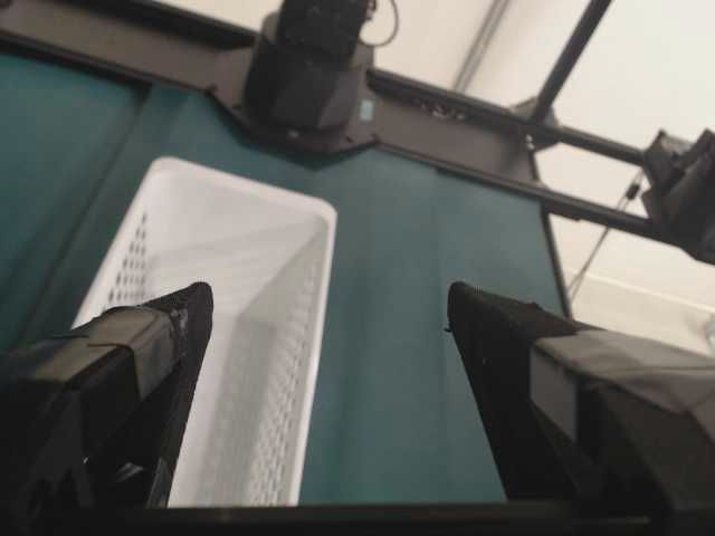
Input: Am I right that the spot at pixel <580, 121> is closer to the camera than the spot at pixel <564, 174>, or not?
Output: No
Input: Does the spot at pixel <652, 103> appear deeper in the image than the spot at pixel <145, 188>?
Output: Yes
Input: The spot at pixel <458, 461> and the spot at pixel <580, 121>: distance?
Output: 3.6 ft
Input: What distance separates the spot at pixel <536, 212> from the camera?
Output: 2.7 ft
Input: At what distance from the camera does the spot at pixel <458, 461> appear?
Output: 1.8 ft
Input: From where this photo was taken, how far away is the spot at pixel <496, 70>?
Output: 4.7 ft
